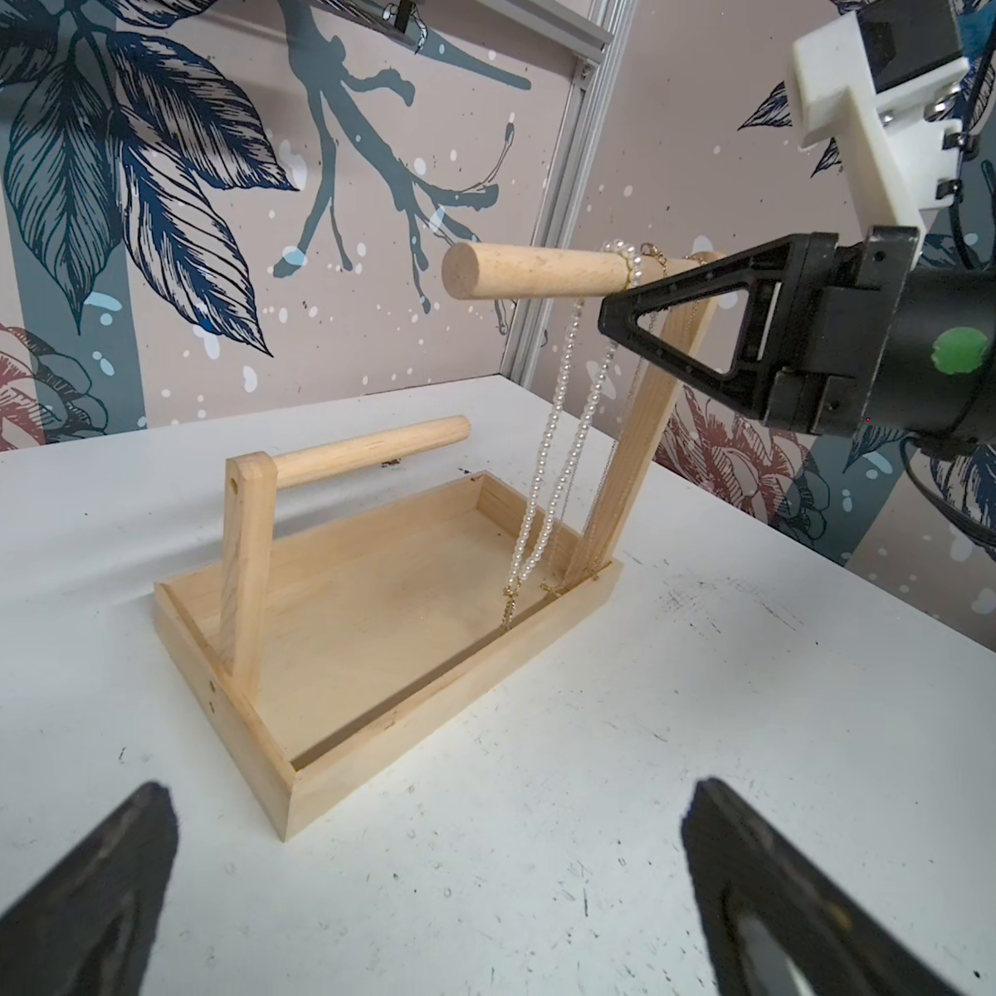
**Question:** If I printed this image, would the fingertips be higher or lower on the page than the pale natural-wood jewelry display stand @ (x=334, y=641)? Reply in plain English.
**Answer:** The fingertips are lower in the image.

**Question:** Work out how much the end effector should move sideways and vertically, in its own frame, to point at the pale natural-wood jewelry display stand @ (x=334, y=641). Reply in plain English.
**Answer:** Move 60 mm to the left and 161 mm down.

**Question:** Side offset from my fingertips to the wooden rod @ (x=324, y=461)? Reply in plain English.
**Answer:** 48 mm to the left or so.

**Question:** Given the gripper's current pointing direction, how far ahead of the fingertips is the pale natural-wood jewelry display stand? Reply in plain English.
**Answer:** It's 221 mm.

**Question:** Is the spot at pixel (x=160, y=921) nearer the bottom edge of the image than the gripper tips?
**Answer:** Yes.

